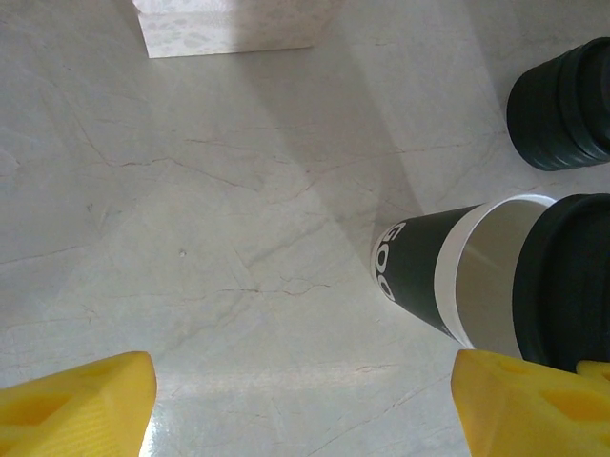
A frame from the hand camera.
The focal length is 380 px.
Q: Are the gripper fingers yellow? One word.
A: Yes
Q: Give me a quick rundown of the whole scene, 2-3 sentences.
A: Wrist view over a light, marble-look surface with thin brownish veins, with two yellow gripper fingers at the bottom corners. On the right there's a dark and white cup-like container with white lettering, a black round piece by its open end, and another black cylindrical object above. A pale, speckled block-like object is partly visible at the top edge.
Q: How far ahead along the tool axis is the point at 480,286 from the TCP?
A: 7 centimeters
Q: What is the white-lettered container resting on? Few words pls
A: a pale marble-look surface
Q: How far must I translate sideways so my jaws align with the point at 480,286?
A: right 8 centimeters
